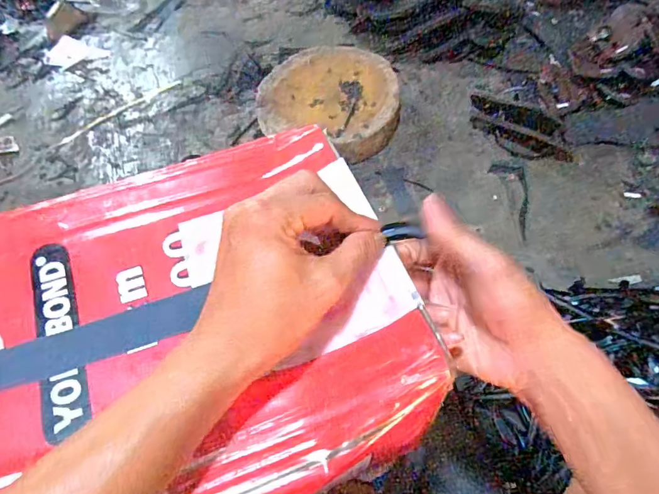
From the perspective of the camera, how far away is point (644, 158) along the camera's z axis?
1.002 m

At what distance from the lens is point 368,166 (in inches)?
42.63

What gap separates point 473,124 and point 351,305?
37.84 inches

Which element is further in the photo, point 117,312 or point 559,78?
point 559,78

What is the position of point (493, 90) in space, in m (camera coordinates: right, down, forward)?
(0.430, -0.412, 1.235)

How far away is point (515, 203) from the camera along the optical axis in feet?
3.312

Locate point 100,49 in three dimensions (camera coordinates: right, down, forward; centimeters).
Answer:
(-68.0, -58.7, 140.0)

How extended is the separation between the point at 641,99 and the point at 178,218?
1.181 meters

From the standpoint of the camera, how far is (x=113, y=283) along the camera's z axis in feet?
1.076

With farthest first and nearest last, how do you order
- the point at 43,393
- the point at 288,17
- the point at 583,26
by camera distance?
1. the point at 288,17
2. the point at 583,26
3. the point at 43,393

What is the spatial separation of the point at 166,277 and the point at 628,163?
3.360ft

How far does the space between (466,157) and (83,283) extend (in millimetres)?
921

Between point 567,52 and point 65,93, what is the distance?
136.2 cm

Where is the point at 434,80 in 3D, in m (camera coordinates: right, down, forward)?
(0.279, -0.442, 1.246)

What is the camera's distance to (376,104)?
110.3 cm

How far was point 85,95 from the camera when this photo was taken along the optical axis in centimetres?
128.3

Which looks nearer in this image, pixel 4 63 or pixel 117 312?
pixel 117 312

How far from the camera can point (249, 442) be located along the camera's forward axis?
275 mm

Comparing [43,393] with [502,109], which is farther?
[502,109]

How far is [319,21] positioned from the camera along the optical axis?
58.81 inches

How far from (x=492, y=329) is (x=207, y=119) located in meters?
1.079

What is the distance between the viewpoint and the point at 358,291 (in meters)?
0.305

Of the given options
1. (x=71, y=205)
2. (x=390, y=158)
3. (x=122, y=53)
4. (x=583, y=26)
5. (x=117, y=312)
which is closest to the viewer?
(x=117, y=312)
